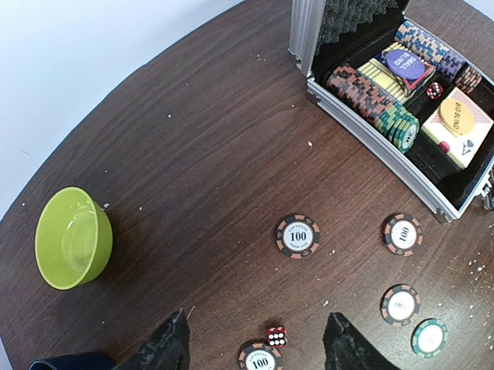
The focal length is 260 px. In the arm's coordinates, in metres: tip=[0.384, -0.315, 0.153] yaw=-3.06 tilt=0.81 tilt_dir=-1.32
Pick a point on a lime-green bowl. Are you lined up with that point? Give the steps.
Lime-green bowl: pixel (74, 237)
Where the gripper would land if lowered straight down: (282, 305)
Error right in the picture ~ -0.250 m
Error up in the picture ~ 0.059 m
Picture right, in the arm's axes = (cos(yaw), sin(yaw)) = (cos(-3.06), sin(-3.06)) = (-0.997, -0.082)
Picture up, in the arm's axes = (-sin(yaw), cos(yaw)) = (0.082, -0.997)
Move = error right * picture right + error up * picture up = -0.250 * (-0.997, -0.082) + 0.059 * (0.082, -0.997) = (0.254, -0.038) m
Target = tip + move = (0.384, -0.315) + (0.254, -0.038) = (0.638, -0.353) m
Distance to move = sqrt(0.254**2 + (-0.038)**2) = 0.257 m
Lined up (within 0.02 m)? 0.257 >= 0.02, so no
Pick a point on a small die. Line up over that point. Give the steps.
Small die: pixel (276, 334)
Where the gripper would land if lowered straight down: (282, 305)
Error right in the picture ~ -0.004 m
Error up in the picture ~ -0.026 m
Picture right, in the arm's axes = (cos(yaw), sin(yaw)) = (cos(-3.06), sin(-3.06)) = (-0.997, -0.082)
Picture up, in the arm's axes = (-sin(yaw), cos(yaw)) = (0.082, -0.997)
Move = error right * picture right + error up * picture up = -0.004 * (-0.997, -0.082) + (-0.026) * (0.082, -0.997) = (0.002, 0.026) m
Target = tip + move = (0.384, -0.315) + (0.002, 0.026) = (0.386, -0.289) m
Distance to move = sqrt(0.002**2 + 0.026**2) = 0.026 m
Lined up to begin with (within 0.02 m)? 0.026 >= 0.02, so no
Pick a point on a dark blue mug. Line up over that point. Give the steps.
Dark blue mug: pixel (91, 360)
Where the gripper would land if lowered straight down: (282, 305)
Error right in the picture ~ -0.198 m
Error up in the picture ~ -0.081 m
Picture right, in the arm's axes = (cos(yaw), sin(yaw)) = (cos(-3.06), sin(-3.06)) = (-0.997, -0.082)
Picture up, in the arm's axes = (-sin(yaw), cos(yaw)) = (0.082, -0.997)
Move = error right * picture right + error up * picture up = -0.198 * (-0.997, -0.082) + (-0.081) * (0.082, -0.997) = (0.191, 0.097) m
Target = tip + move = (0.384, -0.315) + (0.191, 0.097) = (0.575, -0.218) m
Distance to move = sqrt(0.191**2 + 0.097**2) = 0.214 m
Lined up to begin with (within 0.02 m)? 0.214 >= 0.02, so no
